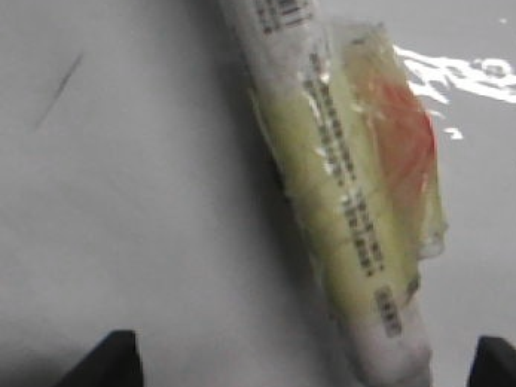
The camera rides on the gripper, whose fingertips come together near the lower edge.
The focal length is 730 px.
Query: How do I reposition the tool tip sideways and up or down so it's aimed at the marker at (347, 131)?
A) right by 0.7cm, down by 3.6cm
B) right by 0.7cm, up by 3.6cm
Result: B)
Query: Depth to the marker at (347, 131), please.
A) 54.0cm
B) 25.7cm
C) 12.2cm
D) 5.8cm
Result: C)
